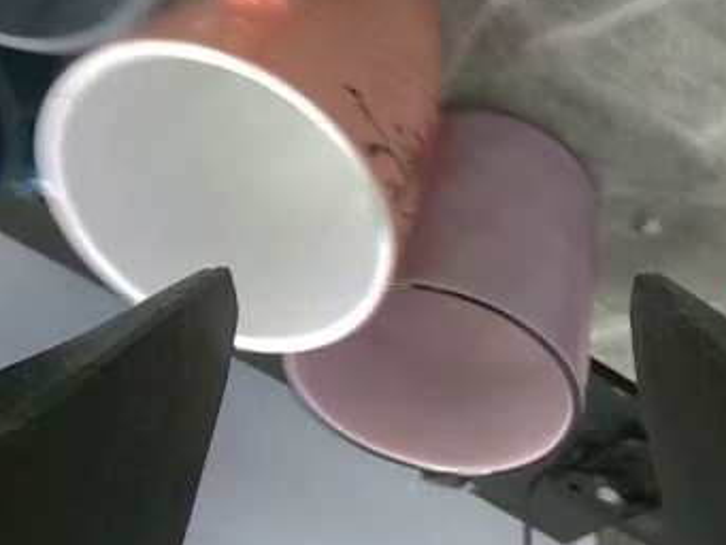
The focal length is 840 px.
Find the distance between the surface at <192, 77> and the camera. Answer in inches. 6.8 inches
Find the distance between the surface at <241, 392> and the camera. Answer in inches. 17.4 inches
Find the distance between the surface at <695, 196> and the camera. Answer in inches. 10.7 inches
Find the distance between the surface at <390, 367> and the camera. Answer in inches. 11.1 inches
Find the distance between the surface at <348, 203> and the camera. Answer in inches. 7.0 inches
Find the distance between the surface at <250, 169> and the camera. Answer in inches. 7.6 inches
